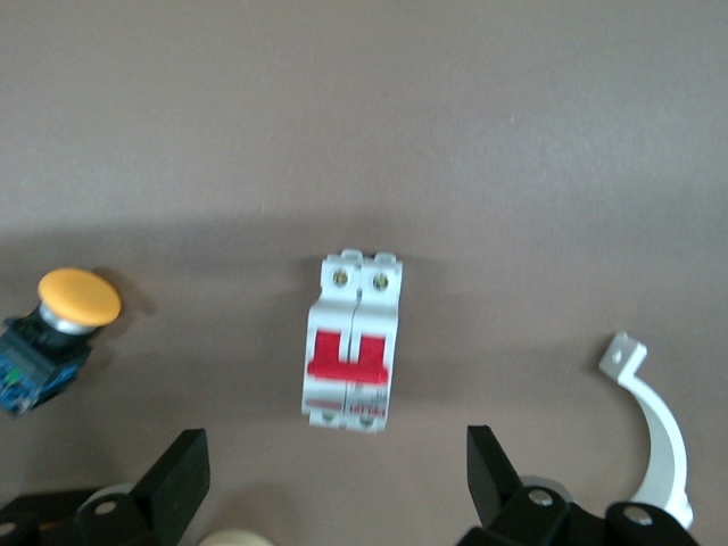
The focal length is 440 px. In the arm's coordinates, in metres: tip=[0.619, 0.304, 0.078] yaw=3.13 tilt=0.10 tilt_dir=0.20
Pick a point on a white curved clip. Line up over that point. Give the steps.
White curved clip: pixel (661, 489)
Where the gripper would land: (345, 410)
Offset right in the image ≈ 0.156 m
Offset up in the image ≈ -0.060 m
Image right, in the arm's axes = (cos(yaw), sin(yaw)) = (cos(3.13), sin(3.13)) = (-1.000, 0.012)
Image up, in the arm's axes = (-sin(yaw), cos(yaw)) = (-0.012, -1.000)
Move = offset right × image right + offset up × image up = 0.156 × (-1.000, 0.012) + (-0.060) × (-0.012, -1.000) = (-0.155, 0.062) m
Goal = tip + move = (0.619, 0.304) + (-0.155, 0.062) = (0.464, 0.366) m
Length of the move = √((-0.155)² + 0.062²) = 0.167 m
Lined up already (within 0.02 m)? 0.167 ≥ 0.02, so no
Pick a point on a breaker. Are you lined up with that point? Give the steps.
Breaker: pixel (355, 315)
Where the gripper would land: (345, 410)
Offset right in the image ≈ 0.005 m
Offset up in the image ≈ 0.039 m
Image right, in the arm's axes = (cos(yaw), sin(yaw)) = (cos(3.13), sin(3.13)) = (-1.000, 0.012)
Image up, in the arm's axes = (-sin(yaw), cos(yaw)) = (-0.012, -1.000)
Move = offset right × image right + offset up × image up = 0.005 × (-1.000, 0.012) + 0.039 × (-0.012, -1.000) = (-0.005, -0.039) m
Goal = tip + move = (0.619, 0.304) + (-0.005, -0.039) = (0.614, 0.265) m
Length of the move = √((-0.005)² + (-0.039)²) = 0.039 m
Lined up (within 0.02 m)? 0.039 ≥ 0.02, so no
